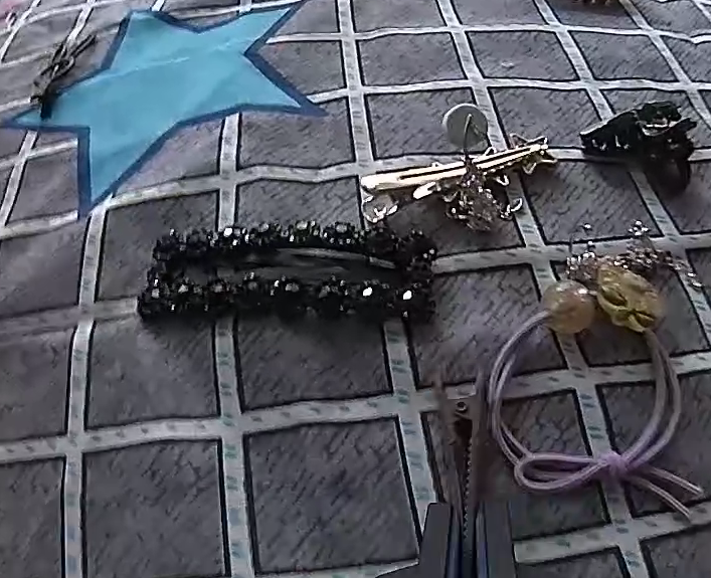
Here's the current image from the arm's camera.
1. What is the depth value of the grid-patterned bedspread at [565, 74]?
21.9 cm
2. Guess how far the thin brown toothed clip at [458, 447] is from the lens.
13.7 cm
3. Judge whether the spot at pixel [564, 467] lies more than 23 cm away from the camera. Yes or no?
No
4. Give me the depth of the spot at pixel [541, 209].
17.7 cm
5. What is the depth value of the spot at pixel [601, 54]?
22.5 cm
